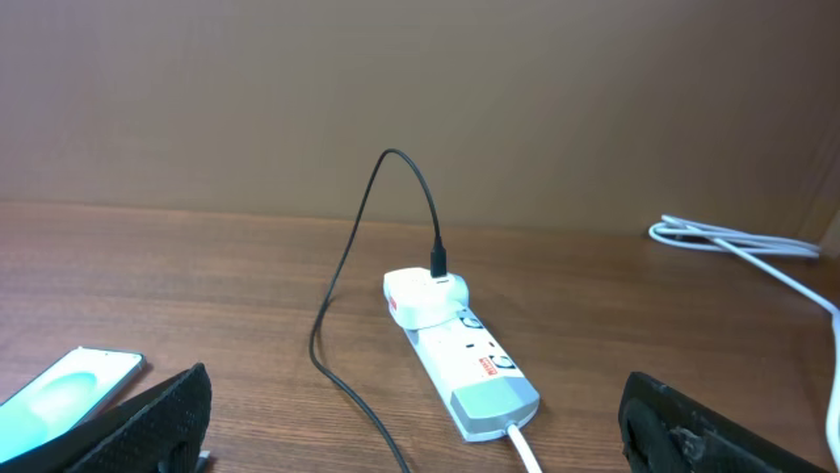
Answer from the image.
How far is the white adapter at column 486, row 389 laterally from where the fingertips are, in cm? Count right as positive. +5.0
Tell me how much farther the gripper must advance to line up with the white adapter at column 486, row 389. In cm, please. 16.5
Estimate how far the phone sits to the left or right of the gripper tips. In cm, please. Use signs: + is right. -26.0
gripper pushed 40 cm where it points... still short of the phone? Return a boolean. false
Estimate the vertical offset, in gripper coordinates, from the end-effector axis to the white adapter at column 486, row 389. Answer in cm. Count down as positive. +16.1
